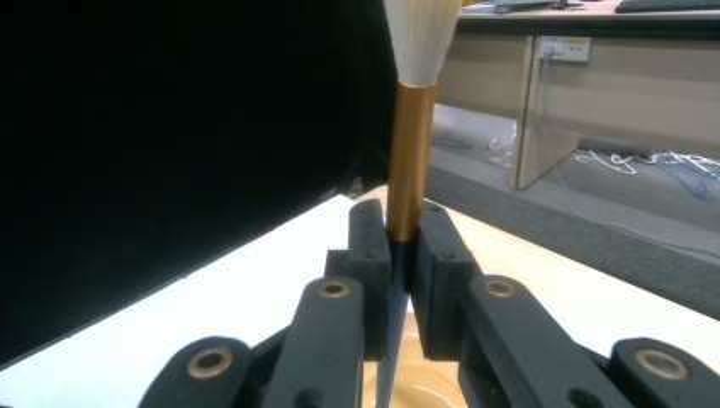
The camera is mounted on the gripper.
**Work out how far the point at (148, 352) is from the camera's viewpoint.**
35.6 centimetres

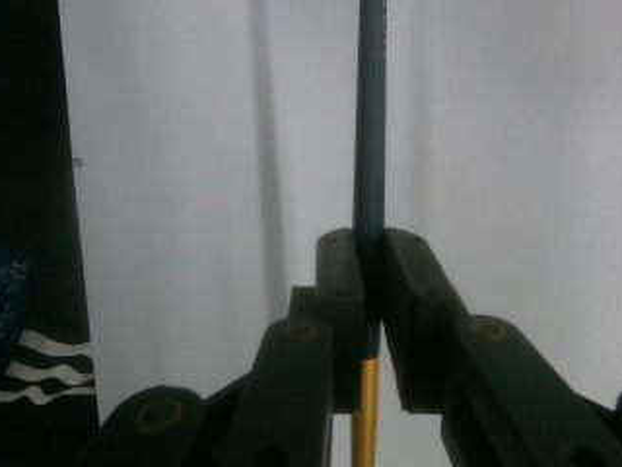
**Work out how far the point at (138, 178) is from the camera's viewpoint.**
15.7 centimetres

